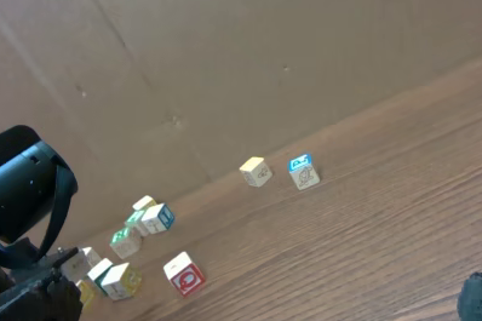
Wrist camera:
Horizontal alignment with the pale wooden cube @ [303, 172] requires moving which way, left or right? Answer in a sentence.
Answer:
In the photo, the pale wooden cube @ [303, 172] is found to the right of the gripper.
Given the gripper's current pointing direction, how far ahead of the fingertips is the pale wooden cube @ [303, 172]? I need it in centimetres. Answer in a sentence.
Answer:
Counting only the direction the gripper points, the pale wooden cube @ [303, 172] is ahead of the jaw tips by 36.5 cm.
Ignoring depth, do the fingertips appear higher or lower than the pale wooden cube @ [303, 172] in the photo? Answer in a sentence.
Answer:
In the photo, the fingertips appear lower than the pale wooden cube @ [303, 172].
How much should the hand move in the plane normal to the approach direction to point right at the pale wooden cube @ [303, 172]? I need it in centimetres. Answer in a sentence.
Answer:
Aligning the claw with the pale wooden cube @ [303, 172] in the end effector's frame takes 3.4 cm right and 16.3 cm down.
